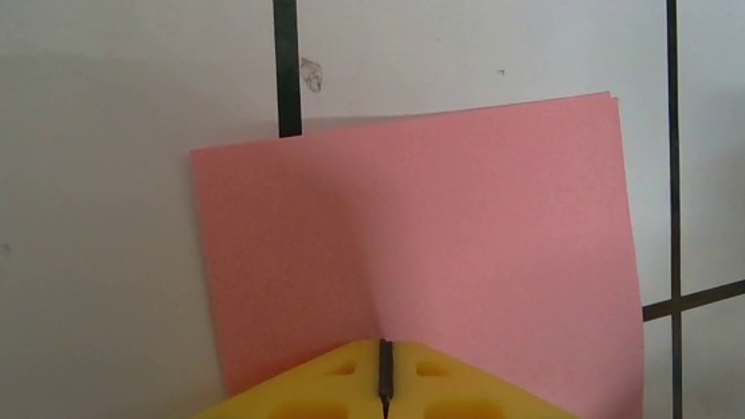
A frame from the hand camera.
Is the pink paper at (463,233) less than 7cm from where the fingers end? Yes
